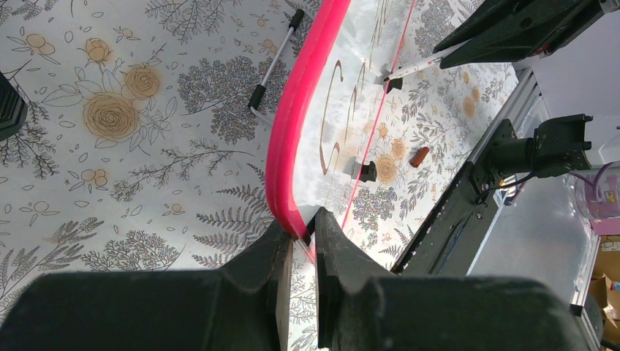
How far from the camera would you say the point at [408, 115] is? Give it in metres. 0.476 metres
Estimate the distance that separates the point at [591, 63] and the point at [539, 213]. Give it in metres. 0.343 metres
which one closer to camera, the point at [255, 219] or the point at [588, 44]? the point at [255, 219]
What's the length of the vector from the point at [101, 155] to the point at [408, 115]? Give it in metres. 0.396 metres
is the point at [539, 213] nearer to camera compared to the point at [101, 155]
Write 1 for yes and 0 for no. 0
